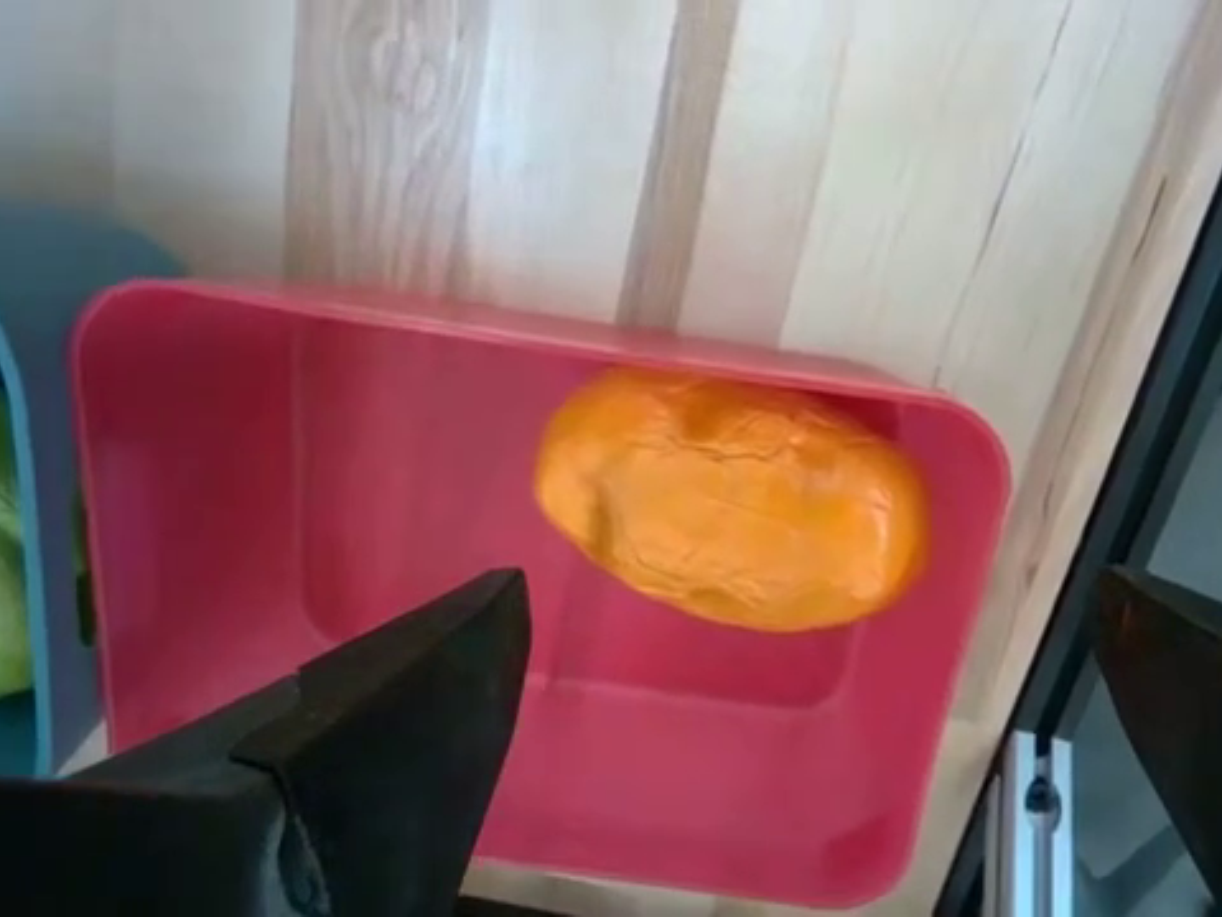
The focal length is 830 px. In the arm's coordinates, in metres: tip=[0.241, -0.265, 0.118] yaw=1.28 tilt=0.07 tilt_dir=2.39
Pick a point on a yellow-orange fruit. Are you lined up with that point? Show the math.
Yellow-orange fruit: pixel (724, 492)
Going straight down, the gripper lands at: (775, 469)
Error right in the image ≈ -0.010 m
Error up in the image ≈ -0.004 m
Image right, in the arm's axes = (cos(yaw), sin(yaw)) = (cos(1.28), sin(1.28)) = (0.287, 0.958)
Image up, in the arm's axes = (-sin(yaw), cos(yaw)) = (-0.958, 0.287)
Move = error right × image right + error up × image up = -0.010 × (0.287, 0.958) + (-0.004) × (-0.958, 0.287) = (0.001, -0.011) m
Goal = tip + move = (0.241, -0.265) + (0.001, -0.011) = (0.242, -0.276) m
Distance to move = √(0.001² + (-0.011)²) = 0.011 m
Lined up (within 0.02 m)? 0.011 < 0.02, so yes
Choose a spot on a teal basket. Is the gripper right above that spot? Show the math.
Teal basket: pixel (19, 263)
Going straight down, the gripper lands at: (775, 469)
Error right in the image ≈ -0.141 m
Error up in the image ≈ 0.045 m
Image right, in the arm's axes = (cos(yaw), sin(yaw)) = (cos(1.28), sin(1.28)) = (0.287, 0.958)
Image up, in the arm's axes = (-sin(yaw), cos(yaw)) = (-0.958, 0.287)
Move = error right × image right + error up × image up = -0.141 × (0.287, 0.958) + 0.045 × (-0.958, 0.287) = (-0.084, -0.122) m
Goal = tip + move = (0.241, -0.265) + (-0.084, -0.122) = (0.157, -0.387) m
Distance to move = √((-0.084)² + (-0.122)²) = 0.148 m
Lined up (within 0.02 m)? 0.148 ≥ 0.02, so no
